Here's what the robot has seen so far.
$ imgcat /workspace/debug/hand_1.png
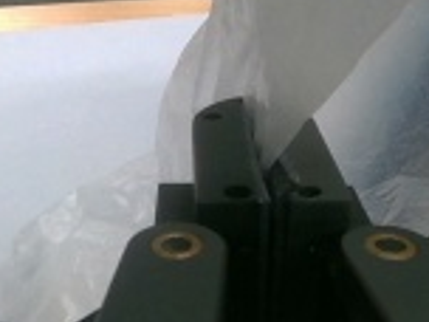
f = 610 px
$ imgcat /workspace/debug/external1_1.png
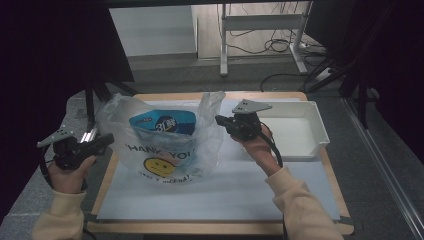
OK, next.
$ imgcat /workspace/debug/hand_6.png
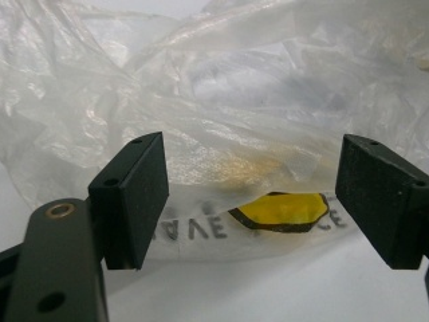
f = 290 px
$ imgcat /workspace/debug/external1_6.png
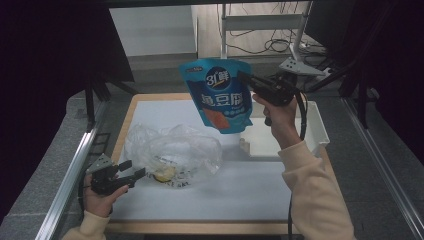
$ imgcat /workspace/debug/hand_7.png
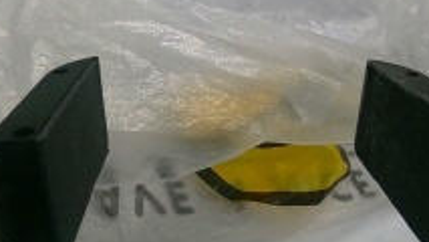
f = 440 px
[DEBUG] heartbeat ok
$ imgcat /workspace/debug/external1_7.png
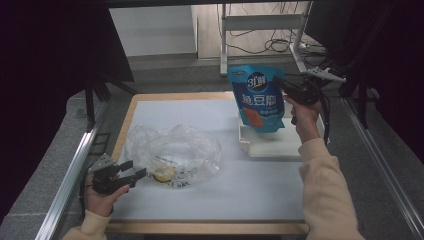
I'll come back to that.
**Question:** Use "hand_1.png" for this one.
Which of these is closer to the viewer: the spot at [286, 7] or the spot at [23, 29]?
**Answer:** The spot at [286, 7].

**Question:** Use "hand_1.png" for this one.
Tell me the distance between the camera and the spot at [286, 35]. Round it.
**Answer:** 10 cm.

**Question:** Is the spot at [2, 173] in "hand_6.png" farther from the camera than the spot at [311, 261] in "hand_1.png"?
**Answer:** Yep.

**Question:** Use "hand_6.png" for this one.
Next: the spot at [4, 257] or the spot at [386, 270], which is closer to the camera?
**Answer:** The spot at [4, 257].

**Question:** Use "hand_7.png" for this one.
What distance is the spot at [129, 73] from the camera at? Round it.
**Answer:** 13 cm.

